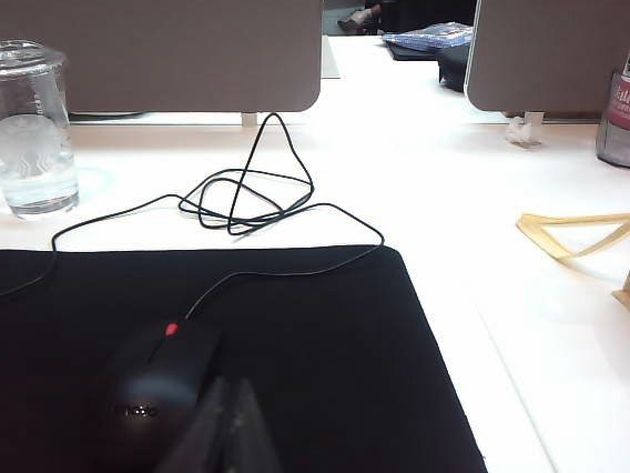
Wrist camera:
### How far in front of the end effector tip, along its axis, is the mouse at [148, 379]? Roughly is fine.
About 12 cm.

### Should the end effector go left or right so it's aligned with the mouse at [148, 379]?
Hmm, left.

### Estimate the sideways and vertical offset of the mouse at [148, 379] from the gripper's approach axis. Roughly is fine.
Shift 6 cm to the left and 14 cm down.

